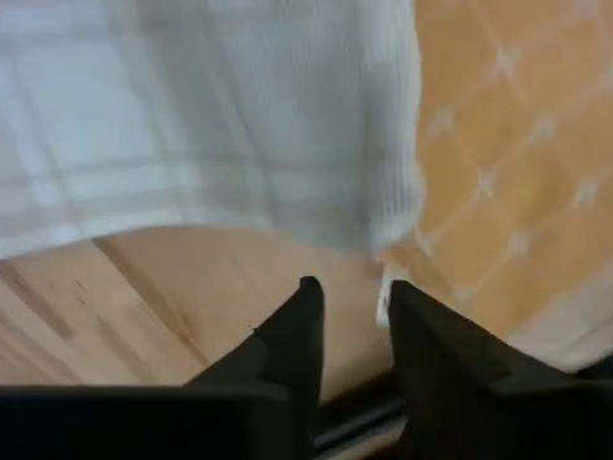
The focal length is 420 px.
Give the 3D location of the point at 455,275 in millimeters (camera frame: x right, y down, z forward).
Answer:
(76, 23, 206)

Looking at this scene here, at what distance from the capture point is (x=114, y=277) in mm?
202

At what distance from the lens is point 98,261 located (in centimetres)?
19.8

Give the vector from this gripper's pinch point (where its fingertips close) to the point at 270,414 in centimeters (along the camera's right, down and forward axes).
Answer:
(-2.1, 0.2, -6.2)

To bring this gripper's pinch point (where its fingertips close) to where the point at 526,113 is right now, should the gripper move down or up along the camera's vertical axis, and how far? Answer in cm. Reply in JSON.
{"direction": "up", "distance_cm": 7.1}

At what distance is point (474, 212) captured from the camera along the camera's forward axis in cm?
19.3

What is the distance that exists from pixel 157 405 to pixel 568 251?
0.713 feet

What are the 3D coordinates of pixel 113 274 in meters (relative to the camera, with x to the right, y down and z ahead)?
(-0.091, 0.021, 0.201)

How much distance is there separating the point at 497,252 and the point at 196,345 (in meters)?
0.16

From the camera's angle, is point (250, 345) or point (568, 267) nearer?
point (250, 345)

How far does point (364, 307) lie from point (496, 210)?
82mm

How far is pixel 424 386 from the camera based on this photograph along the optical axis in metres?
0.08

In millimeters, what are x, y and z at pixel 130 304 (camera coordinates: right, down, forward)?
(-86, 37, 208)

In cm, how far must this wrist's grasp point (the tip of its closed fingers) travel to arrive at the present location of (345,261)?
9.6

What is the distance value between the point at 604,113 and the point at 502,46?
0.193ft

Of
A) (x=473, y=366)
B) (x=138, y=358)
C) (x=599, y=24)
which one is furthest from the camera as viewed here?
(x=138, y=358)

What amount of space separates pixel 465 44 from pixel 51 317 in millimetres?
228

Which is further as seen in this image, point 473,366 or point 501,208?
point 501,208

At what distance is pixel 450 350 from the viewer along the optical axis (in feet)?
0.22

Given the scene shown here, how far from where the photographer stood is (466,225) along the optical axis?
19.5 cm

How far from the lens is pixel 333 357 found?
0.23 meters

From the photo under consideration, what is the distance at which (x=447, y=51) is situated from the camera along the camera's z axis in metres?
0.17

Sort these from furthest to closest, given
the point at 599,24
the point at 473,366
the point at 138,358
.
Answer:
1. the point at 138,358
2. the point at 599,24
3. the point at 473,366

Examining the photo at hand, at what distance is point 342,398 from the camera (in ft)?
0.77

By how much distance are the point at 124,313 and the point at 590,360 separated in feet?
0.81

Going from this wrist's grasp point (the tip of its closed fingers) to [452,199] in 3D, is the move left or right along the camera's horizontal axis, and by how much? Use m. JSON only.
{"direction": "right", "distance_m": 0.052}

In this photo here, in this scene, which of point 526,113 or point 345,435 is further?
point 345,435
